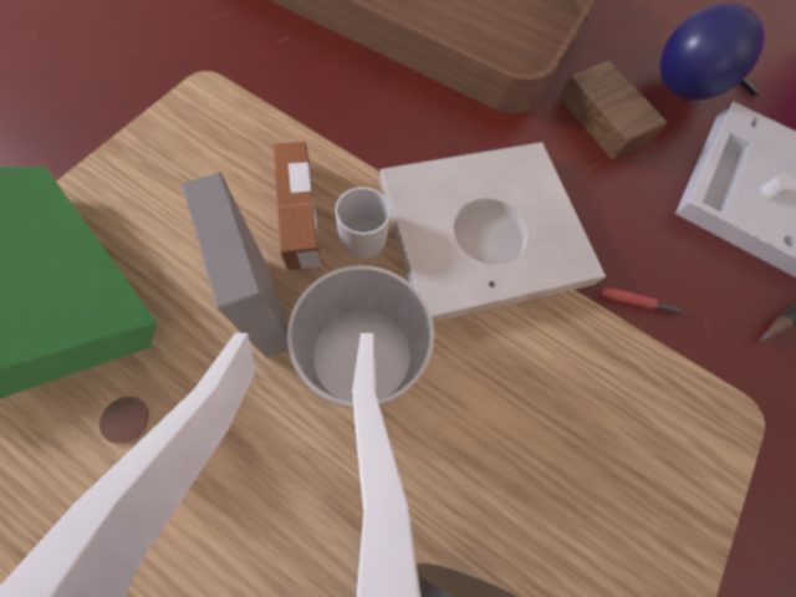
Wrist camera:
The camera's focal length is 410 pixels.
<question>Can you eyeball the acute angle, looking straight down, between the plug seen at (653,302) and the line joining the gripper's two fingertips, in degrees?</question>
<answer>14</answer>
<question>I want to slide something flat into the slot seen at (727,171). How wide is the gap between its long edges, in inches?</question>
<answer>0.7</answer>
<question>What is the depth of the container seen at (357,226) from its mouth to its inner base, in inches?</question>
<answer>1.3</answer>
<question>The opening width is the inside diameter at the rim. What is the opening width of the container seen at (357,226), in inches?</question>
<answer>1.2</answer>
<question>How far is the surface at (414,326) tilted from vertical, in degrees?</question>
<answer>6</answer>
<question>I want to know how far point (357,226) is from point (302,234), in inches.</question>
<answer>1.8</answer>
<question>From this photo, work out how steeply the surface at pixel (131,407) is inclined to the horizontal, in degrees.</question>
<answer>0</answer>
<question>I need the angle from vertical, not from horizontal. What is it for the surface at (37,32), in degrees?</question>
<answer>90</answer>
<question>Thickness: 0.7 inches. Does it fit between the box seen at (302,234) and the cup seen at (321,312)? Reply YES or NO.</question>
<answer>YES.</answer>
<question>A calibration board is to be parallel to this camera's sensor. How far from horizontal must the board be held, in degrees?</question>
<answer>22</answer>
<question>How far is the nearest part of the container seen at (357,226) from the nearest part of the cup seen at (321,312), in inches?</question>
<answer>1.2</answer>
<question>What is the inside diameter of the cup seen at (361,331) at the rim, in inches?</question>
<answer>2.7</answer>
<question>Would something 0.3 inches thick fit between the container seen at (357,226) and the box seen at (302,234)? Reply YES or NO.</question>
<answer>YES.</answer>
